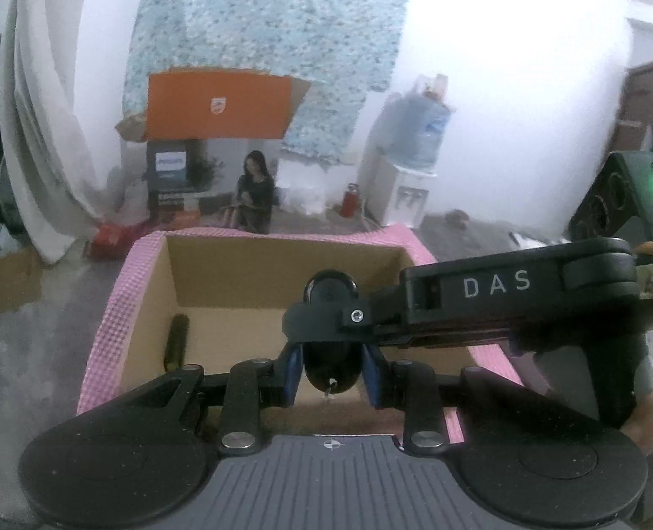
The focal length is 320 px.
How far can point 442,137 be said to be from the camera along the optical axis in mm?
1505

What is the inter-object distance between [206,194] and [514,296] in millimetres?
1058

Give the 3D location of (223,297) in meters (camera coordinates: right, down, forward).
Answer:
(-0.134, 0.042, 0.402)

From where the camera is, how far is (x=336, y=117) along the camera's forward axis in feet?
5.139

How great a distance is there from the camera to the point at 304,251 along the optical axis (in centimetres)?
38.8

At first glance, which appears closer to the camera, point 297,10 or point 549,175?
point 297,10

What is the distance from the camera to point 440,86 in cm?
136.8

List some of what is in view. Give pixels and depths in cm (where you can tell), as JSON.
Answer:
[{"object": "water dispenser", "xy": [407, 162]}, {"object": "open cardboard box", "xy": [285, 251], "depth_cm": 38.4}, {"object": "pink checked cloth", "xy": [108, 315], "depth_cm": 34.6}, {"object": "orange-lidded printed carton", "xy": [217, 162], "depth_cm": 93.9}]

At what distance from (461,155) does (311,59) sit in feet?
3.547

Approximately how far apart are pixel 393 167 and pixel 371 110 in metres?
0.343

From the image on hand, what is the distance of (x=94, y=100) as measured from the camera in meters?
0.896

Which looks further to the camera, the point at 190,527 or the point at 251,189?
the point at 251,189

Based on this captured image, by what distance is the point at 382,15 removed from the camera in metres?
1.250

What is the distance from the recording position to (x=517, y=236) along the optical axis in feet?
2.378

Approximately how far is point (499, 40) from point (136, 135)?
6.446 feet

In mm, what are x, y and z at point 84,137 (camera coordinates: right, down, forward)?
(-882, -472, 853)

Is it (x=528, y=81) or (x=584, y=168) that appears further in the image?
(x=584, y=168)

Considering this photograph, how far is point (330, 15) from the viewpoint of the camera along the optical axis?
1.217 meters
